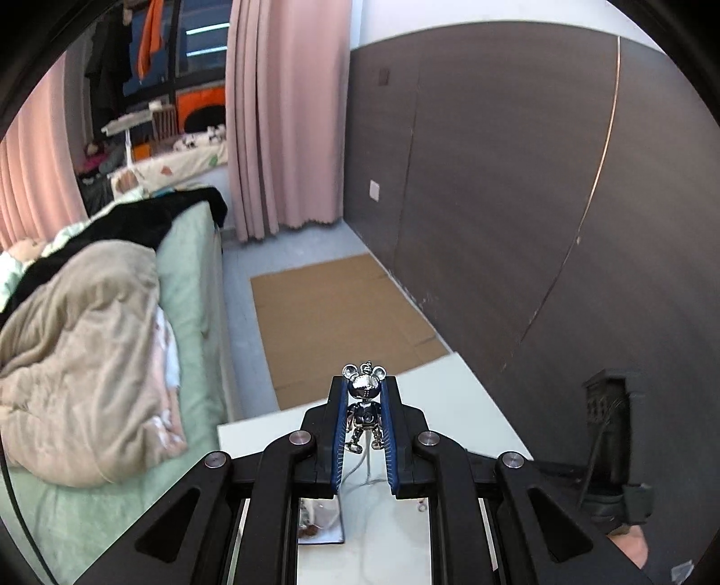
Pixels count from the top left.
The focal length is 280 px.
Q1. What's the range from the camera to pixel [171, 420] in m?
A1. 0.35 m

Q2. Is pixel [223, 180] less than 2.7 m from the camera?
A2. yes

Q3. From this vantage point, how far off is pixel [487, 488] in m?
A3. 0.06 m

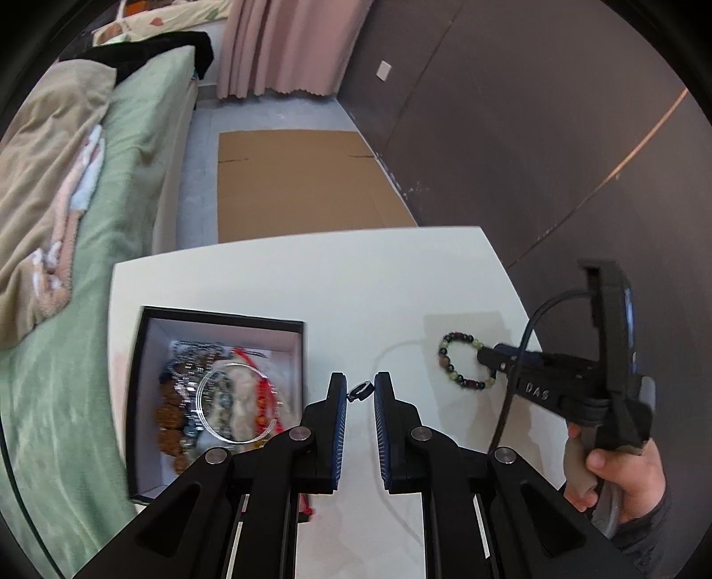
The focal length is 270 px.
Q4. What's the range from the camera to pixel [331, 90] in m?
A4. 1.21 m

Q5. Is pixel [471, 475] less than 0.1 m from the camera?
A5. yes

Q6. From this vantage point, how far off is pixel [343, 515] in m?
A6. 0.16 m

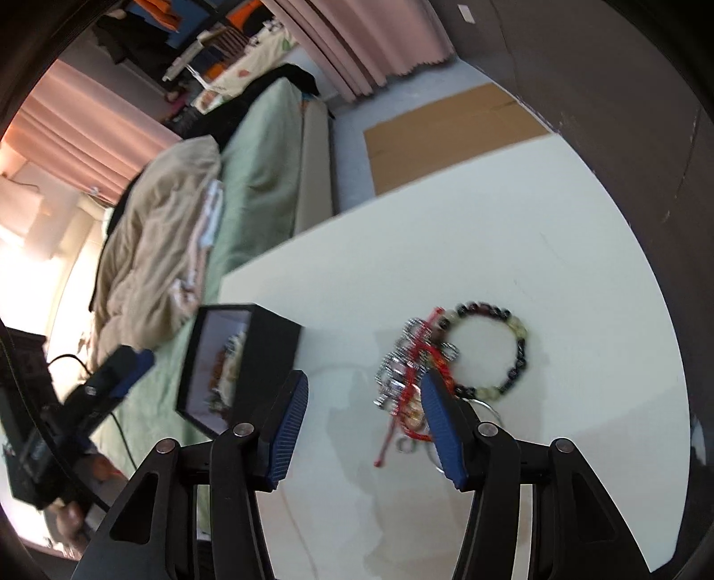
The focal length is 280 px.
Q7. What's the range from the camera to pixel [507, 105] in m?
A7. 0.74 m

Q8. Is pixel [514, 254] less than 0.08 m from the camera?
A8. no

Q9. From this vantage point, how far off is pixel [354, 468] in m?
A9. 0.17 m

